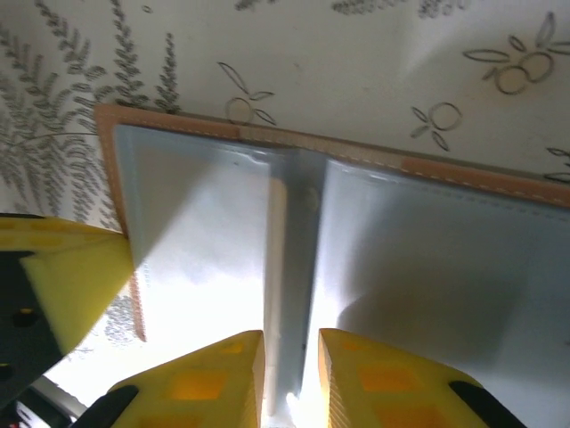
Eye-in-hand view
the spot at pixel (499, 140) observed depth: 6.8 centimetres
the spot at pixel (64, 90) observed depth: 13.0 centimetres
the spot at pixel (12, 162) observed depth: 16.8 centimetres
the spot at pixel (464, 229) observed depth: 7.5 centimetres
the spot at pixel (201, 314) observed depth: 13.2 centimetres
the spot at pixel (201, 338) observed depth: 13.9 centimetres
